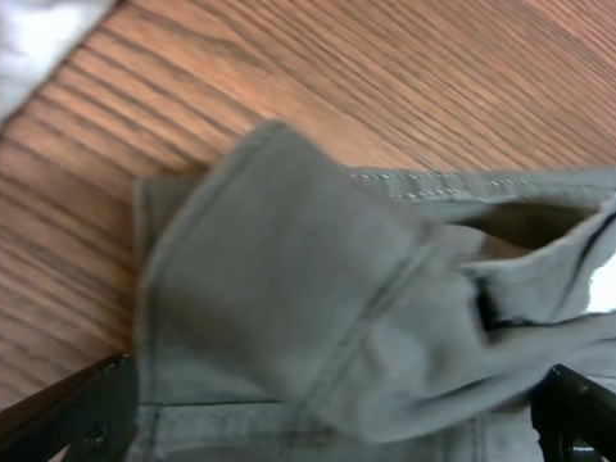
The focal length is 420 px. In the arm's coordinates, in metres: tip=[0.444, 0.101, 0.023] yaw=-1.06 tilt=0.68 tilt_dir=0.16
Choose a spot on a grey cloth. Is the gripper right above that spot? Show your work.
Grey cloth: pixel (325, 359)
Going straight down, the gripper lands at: (322, 372)
Gap right in the picture ≈ 0.001 m
Gap up in the picture ≈ 0.003 m
Picture right, in the arm's axes = (cos(yaw), sin(yaw)) = (cos(-1.06), sin(-1.06)) = (0.489, -0.872)
Picture up, in the arm's axes = (-sin(yaw), cos(yaw)) = (0.872, 0.489)
Move = gap right × picture right + gap up × picture up = 0.001 × (0.489, -0.872) + 0.003 × (0.872, 0.489) = (0.003, 0.001) m
Target = tip + move = (0.444, 0.101) + (0.003, 0.001) = (0.447, 0.102) m
Length of the move = √(0.003² + 0.001²) = 0.003 m
Lined up (within 0.02 m)? 0.003 < 0.02, so yes
